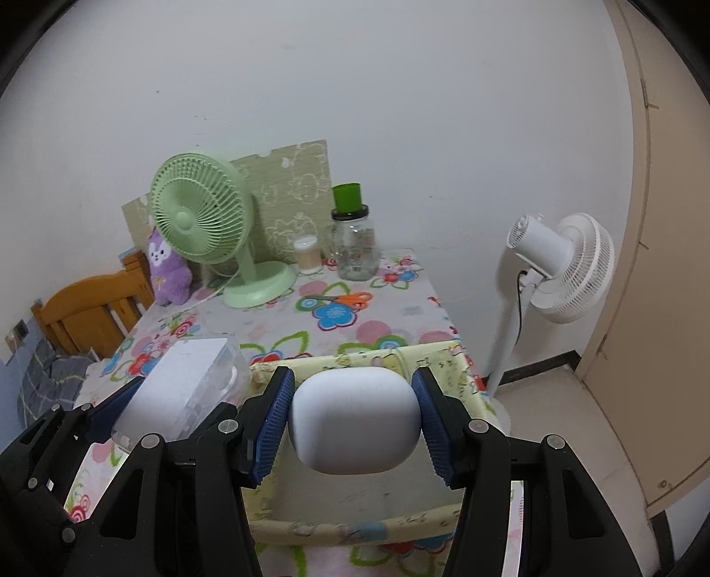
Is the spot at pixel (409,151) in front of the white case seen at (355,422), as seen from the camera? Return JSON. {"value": false}
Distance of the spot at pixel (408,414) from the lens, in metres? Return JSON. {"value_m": 0.095}
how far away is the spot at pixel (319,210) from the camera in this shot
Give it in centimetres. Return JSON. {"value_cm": 60.2}
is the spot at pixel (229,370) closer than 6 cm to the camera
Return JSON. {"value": false}
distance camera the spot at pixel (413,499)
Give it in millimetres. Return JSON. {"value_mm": 194}
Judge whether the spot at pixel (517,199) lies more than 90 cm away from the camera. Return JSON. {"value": false}
